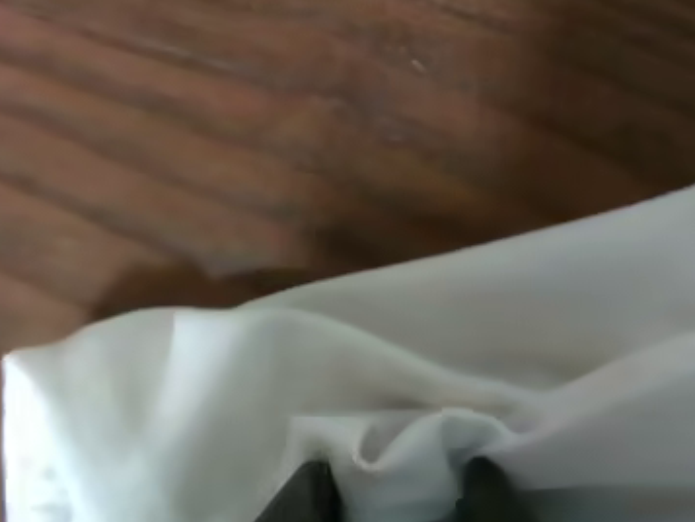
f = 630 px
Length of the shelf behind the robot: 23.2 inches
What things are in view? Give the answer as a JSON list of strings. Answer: ["white cloth", "brown wooden surface", "black gripper tips"]
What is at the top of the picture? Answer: It is a brown wooden surface.
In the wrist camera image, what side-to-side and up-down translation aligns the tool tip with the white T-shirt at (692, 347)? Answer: 4.9cm right and 1.8cm up should do it.
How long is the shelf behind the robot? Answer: The shelf behind the robot is 23.2 inches long.
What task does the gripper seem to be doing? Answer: Gripping or moving a cloth
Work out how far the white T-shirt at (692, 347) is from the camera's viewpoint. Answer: About 9.9cm.
